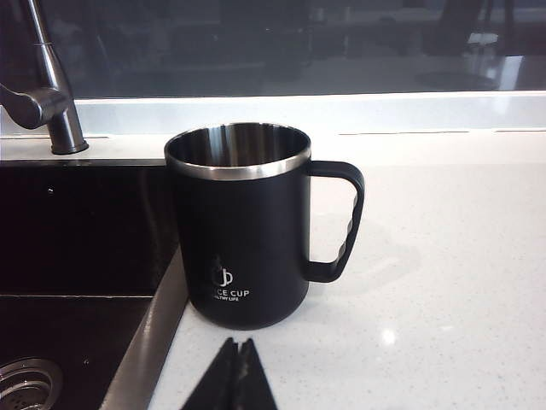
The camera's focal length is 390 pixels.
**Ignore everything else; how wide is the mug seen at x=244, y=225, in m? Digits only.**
0.107

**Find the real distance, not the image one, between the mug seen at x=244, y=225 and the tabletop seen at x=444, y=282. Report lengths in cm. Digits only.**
16.2

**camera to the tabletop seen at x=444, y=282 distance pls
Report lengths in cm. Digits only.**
27.8

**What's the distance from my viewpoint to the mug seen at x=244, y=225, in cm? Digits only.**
20.1

